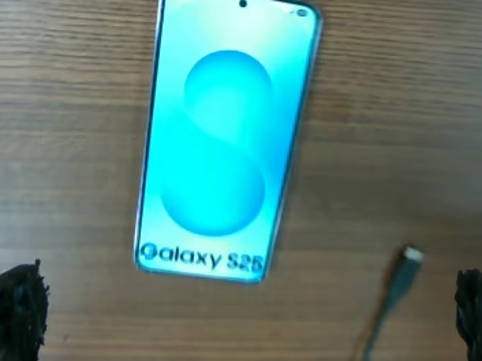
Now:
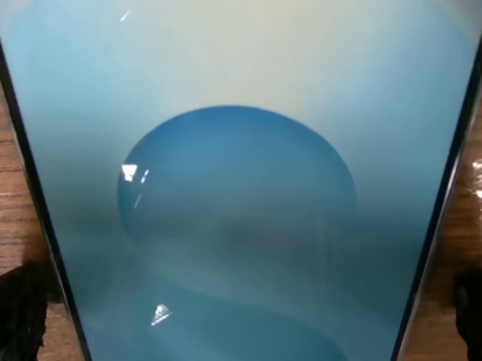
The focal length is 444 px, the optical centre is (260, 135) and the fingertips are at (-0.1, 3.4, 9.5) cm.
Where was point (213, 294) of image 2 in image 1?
[208, 132]
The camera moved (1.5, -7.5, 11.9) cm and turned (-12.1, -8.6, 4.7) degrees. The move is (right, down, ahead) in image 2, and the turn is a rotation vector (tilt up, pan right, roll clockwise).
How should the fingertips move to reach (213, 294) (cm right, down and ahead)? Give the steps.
Match in image 1: (208, 132)
Lens distortion: small
Without the rotation = (208, 132) rotated by (12.1, 8.6, -4.7) degrees = (271, 39)
Parallax in y = 39 - 294 = -255 px
Pixels from centre = 39 - 135 = -96 px
Depth = (focal length * move down - pixels from centre * move ahead) / parallax = (444 * (-7.5) - (-96) * 11.9) / (-255) = (-3330 - (-1142.4)) / (-255) = -2187.6 / (-255) = 8.6 cm
Right of the camera = (x - centre x) * depth / focal length = (213 - 260) * 8.6 / 444 = -0.9 cm
Down from the camera = (y - centre y) * depth / focal length = (294 - 135) * 8.6 / 444 = 3.1 cm
Offset = (right, down, depth) - fingertips = (-0.9, 3.1, 8.6) - (-0.1, 3.4, 9.5) = (-0.8, -0.3, -0.9) cm
Between the fingers? yes
